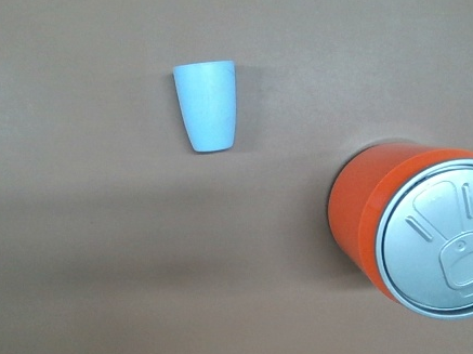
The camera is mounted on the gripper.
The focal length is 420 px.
To set a block down between the grey lid and the light-blue cup in the image, which side of the light-blue cup should it go on, left or right?
Right.
When the wrist drifts right in the image from above the grey lid, is it going toward or away from the light-blue cup?
Away from.
To drag a selection box from the center of the light-blue cup to the center of the grey lid in top-origin pixel coordinates, would the y displacement be negative or positive?
Positive.
